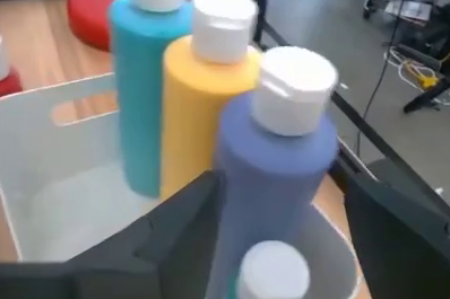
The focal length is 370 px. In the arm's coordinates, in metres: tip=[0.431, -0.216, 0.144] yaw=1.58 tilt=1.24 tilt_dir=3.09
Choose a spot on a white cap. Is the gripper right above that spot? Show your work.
White cap: pixel (299, 75)
Where the gripper would land: (259, 280)
Offset right in the image ~ 0.001 m
Offset up in the image ~ 0.040 m
Image right, in the arm's axes = (cos(yaw), sin(yaw)) = (cos(1.58), sin(1.58)) = (-0.009, 1.000)
Image up, in the arm's axes = (-sin(yaw), cos(yaw)) = (-1.000, -0.009)
Move = offset right * image right + offset up * image up = 0.001 * (-0.009, 1.000) + 0.040 * (-1.000, -0.009) = (-0.040, 0.001) m
New position = tip + move = (0.431, -0.216) + (-0.040, 0.001) = (0.391, -0.215) m
Distance to move = sqrt((-0.040)**2 + 0.001**2) = 0.040 m
Lined up (within 0.02 m)? 0.040 >= 0.02, so no
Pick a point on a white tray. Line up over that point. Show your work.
White tray: pixel (70, 203)
Where the gripper would land: (259, 280)
Offset right in the image ~ -0.117 m
Offset up in the image ~ 0.096 m
Image right, in the arm's axes = (cos(yaw), sin(yaw)) = (cos(1.58), sin(1.58)) = (-0.009, 1.000)
Image up, in the arm's axes = (-sin(yaw), cos(yaw)) = (-1.000, -0.009)
Move = offset right * image right + offset up * image up = -0.117 * (-0.009, 1.000) + 0.096 * (-1.000, -0.009) = (-0.095, -0.118) m
New position = tip + move = (0.431, -0.216) + (-0.095, -0.118) = (0.336, -0.334) m
Distance to move = sqrt((-0.095)**2 + (-0.118)**2) = 0.151 m
Lined up already (within 0.02 m)? 0.151 >= 0.02, so no
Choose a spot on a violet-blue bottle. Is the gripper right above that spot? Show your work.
Violet-blue bottle: pixel (276, 149)
Where the gripper would land: (259, 280)
Offset right in the image ~ -0.002 m
Offset up in the image ~ 0.030 m
Image right, in the arm's axes = (cos(yaw), sin(yaw)) = (cos(1.58), sin(1.58)) = (-0.009, 1.000)
Image up, in the arm's axes = (-sin(yaw), cos(yaw)) = (-1.000, -0.009)
Move = offset right * image right + offset up * image up = -0.002 * (-0.009, 1.000) + 0.030 * (-1.000, -0.009) = (-0.030, -0.002) m
New position = tip + move = (0.431, -0.216) + (-0.030, -0.002) = (0.401, -0.218) m
Distance to move = sqrt((-0.030)**2 + (-0.002)**2) = 0.030 m
Lined up (within 0.02 m)? 0.030 >= 0.02, so no
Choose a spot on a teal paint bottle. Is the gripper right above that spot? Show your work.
Teal paint bottle: pixel (150, 12)
Where the gripper would land: (259, 280)
Offset right in the image ~ -0.065 m
Offset up in the image ~ 0.112 m
Image right, in the arm's axes = (cos(yaw), sin(yaw)) = (cos(1.58), sin(1.58)) = (-0.009, 1.000)
Image up, in the arm's axes = (-sin(yaw), cos(yaw)) = (-1.000, -0.009)
Move = offset right * image right + offset up * image up = -0.065 * (-0.009, 1.000) + 0.112 * (-1.000, -0.009) = (-0.111, -0.066) m
New position = tip + move = (0.431, -0.216) + (-0.111, -0.066) = (0.320, -0.282) m
Distance to move = sqrt((-0.111)**2 + (-0.066)**2) = 0.129 m
Lined up (within 0.02 m)? 0.129 >= 0.02, so no
